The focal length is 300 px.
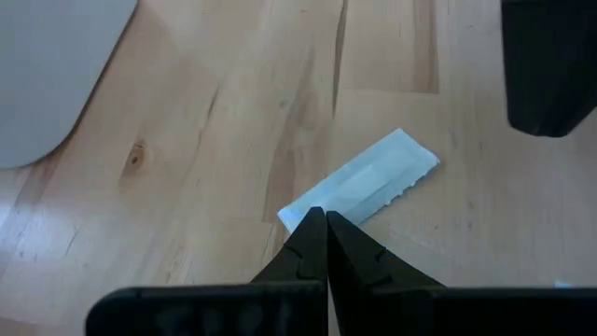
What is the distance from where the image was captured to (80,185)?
0.417 ft

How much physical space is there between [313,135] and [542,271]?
3.61 inches

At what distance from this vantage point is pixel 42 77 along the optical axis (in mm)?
120

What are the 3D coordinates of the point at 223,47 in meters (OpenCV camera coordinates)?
(-0.038, -0.061, 0.148)

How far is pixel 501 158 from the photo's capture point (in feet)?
0.372

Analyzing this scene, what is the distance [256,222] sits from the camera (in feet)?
0.373

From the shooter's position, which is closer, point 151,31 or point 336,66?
point 336,66

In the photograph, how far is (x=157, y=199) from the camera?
4.77 inches

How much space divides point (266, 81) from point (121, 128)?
2.71 inches

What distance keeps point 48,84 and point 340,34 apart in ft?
0.420

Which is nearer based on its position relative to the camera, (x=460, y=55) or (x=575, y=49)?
(x=575, y=49)

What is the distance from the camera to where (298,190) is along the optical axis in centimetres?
11.7

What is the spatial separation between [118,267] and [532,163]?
160 millimetres

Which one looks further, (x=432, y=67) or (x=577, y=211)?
(x=432, y=67)

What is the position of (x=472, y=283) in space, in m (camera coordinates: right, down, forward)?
(0.056, 0.037, 0.099)

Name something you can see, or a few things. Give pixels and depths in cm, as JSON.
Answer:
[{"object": "narrow pale strip packet", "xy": [363, 177], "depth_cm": 11.6}]

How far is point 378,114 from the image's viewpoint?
126 mm

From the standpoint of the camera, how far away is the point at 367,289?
0.198ft
